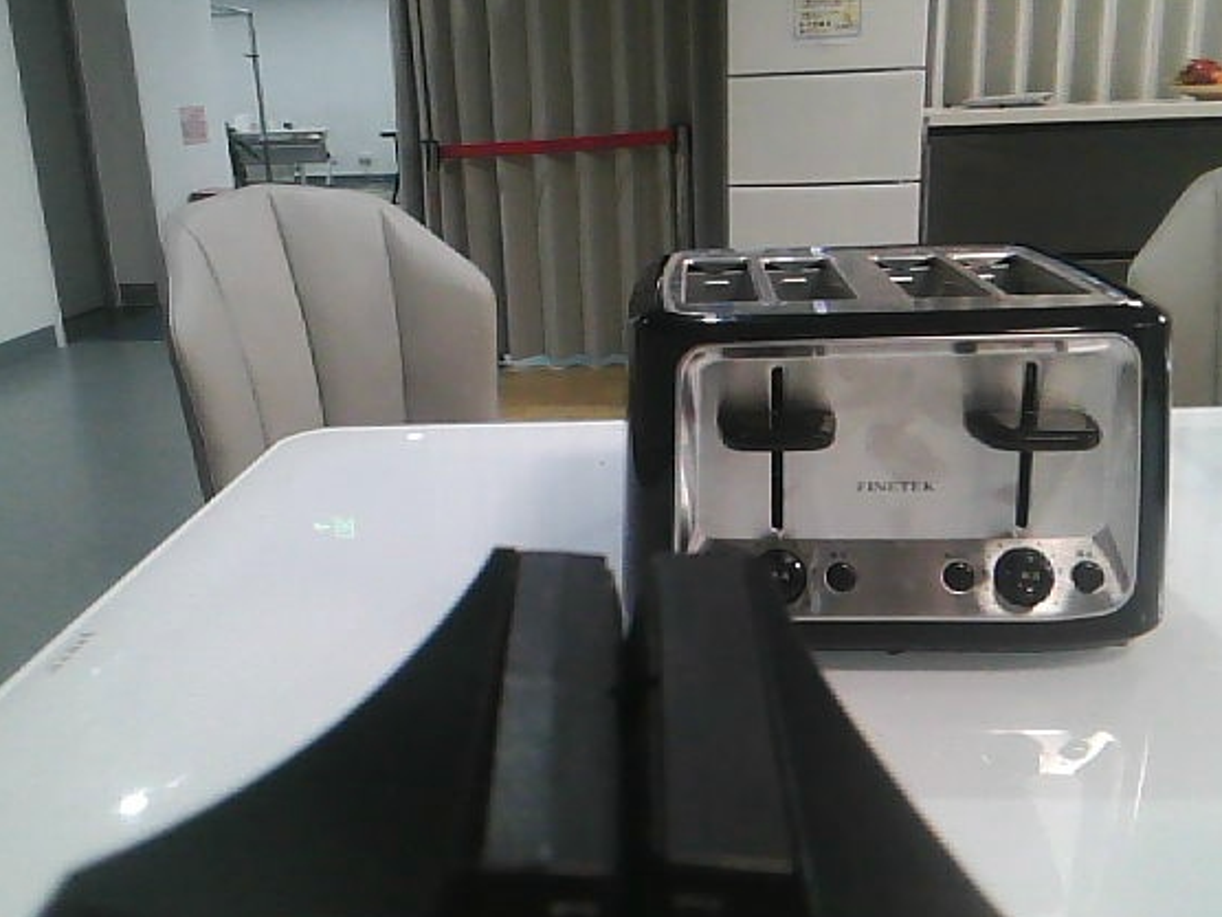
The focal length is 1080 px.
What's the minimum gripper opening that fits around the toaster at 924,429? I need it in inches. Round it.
10 inches

